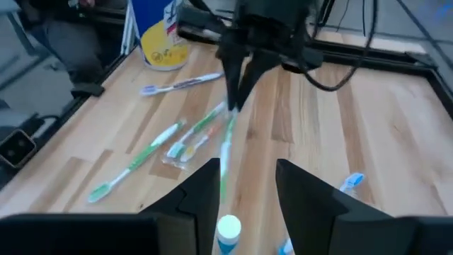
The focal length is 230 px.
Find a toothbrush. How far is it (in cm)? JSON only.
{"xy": [101, 191], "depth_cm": 32.2}
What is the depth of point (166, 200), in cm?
6.6
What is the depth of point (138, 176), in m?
0.343
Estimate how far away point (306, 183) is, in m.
0.077
